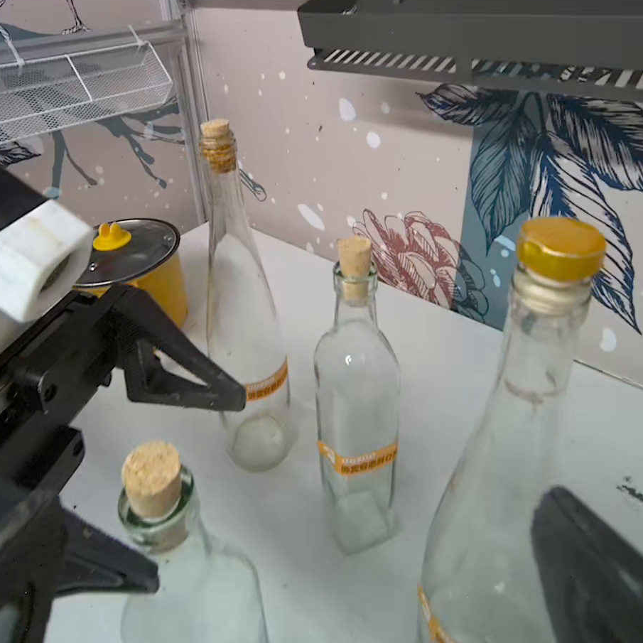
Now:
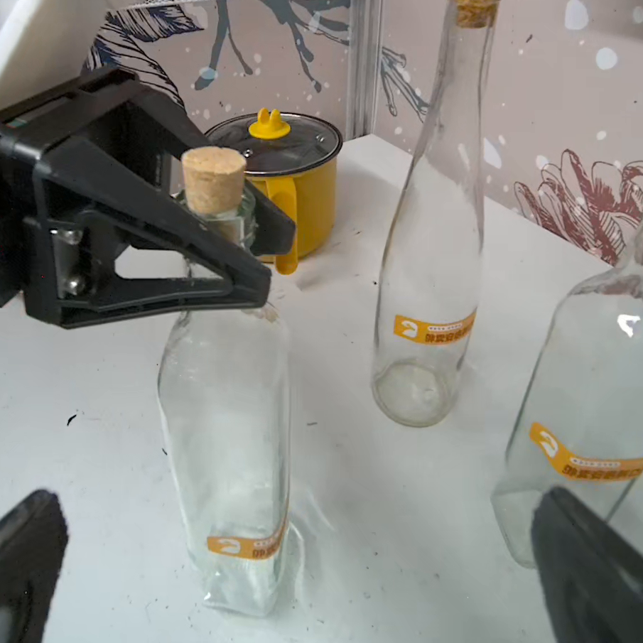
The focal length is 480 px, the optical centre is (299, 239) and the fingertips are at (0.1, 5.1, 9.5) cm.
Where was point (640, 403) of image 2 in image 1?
[376, 409]
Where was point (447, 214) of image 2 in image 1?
[245, 298]
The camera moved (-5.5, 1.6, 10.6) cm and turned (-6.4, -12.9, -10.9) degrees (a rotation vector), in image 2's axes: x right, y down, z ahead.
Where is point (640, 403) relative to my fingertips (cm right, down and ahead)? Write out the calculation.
In image 1: (376, 409)
Lens distortion: small
Without the rotation = (376, 409) rotated by (6.4, 12.9, 10.9) degrees = (457, 380)
Disparity in x = 457 - 640 = -183 px
Pixels from centre = 457 - 299 = 158 px
Depth = (focal length * move right - pixels from centre * move ahead) / disparity = (480 * (-5.5) - 158 * 10.6) / (-183) = (-2640 - 1674.8) / (-183) = -4314.8 / (-183) = 23.6 cm
Right of the camera ~ 16.8 cm
Down from the camera ~ 7.6 cm
From the fingertips = (right, down, depth) - fingertips = (16.8, 7.6, 23.6) - (0.1, 5.1, 9.5) = (16.7, 2.5, 14.1) cm
Between the fingers? no
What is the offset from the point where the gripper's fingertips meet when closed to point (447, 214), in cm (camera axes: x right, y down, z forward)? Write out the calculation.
In image 1: (245, 298)
Lens distortion: small
Without the rotation = (245, 298) rotated by (6.4, 12.9, 10.9) degrees = (348, 243)
Disparity in x = 348 - 447 = -99 px
Pixels from centre = 348 - 299 = 49 px
Depth = (focal length * move right - pixels from centre * move ahead) / disparity = (480 * (-5.5) - 49 * 10.6) / (-99) = (-2640 - 519.4) / (-99) = -3159.4 / (-99) = 31.9 cm
Right of the camera ~ 9.9 cm
Down from the camera ~ -1.5 cm
From the fingertips = (right, down, depth) - fingertips = (9.9, -1.5, 31.9) - (0.1, 5.1, 9.5) = (9.8, -6.6, 22.4) cm
Between the fingers? no
